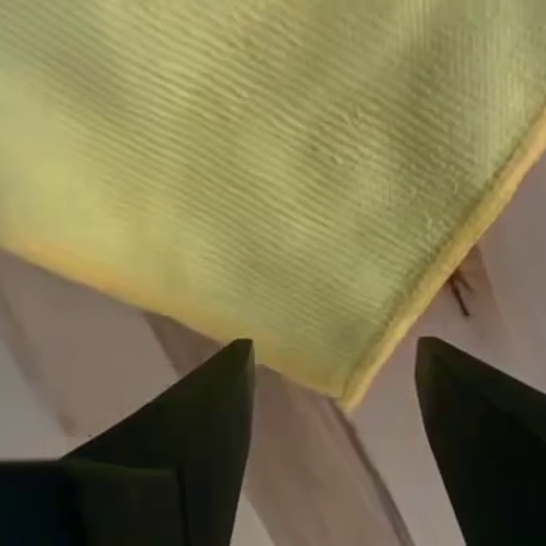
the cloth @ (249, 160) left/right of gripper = Left.
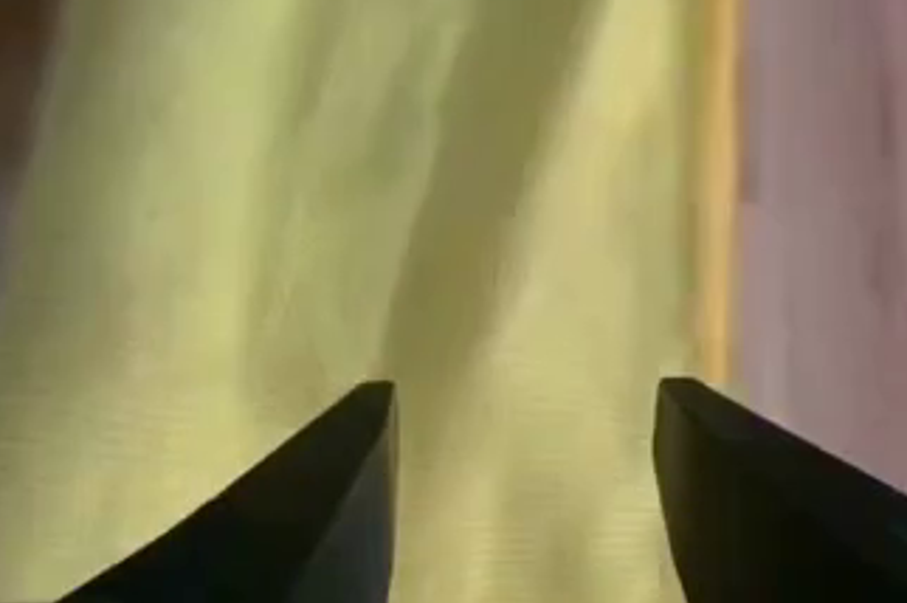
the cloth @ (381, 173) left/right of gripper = Left.
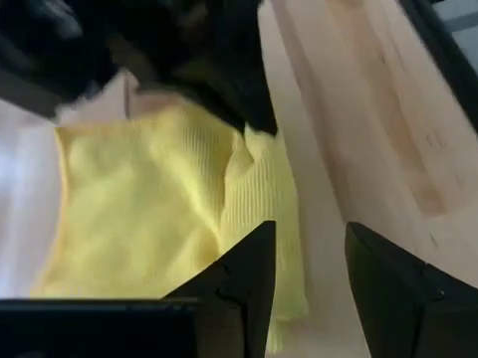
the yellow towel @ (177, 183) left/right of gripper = Left.
